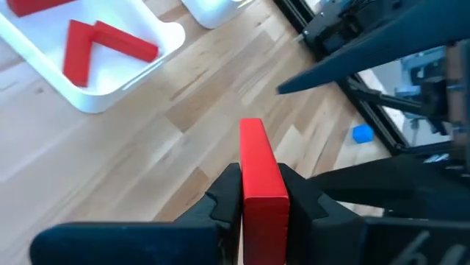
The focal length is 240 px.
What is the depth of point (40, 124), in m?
0.251
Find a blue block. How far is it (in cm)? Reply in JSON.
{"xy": [363, 132], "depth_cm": 54.0}
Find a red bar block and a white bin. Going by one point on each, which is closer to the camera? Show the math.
Red bar block: pixel (265, 191), depth: about 7.5 cm
White bin: pixel (33, 32), depth: about 26.5 cm
Compare the depths: 7.5 < 26.5
Closer to the camera: red bar block
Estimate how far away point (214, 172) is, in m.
0.346
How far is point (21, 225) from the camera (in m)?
0.225
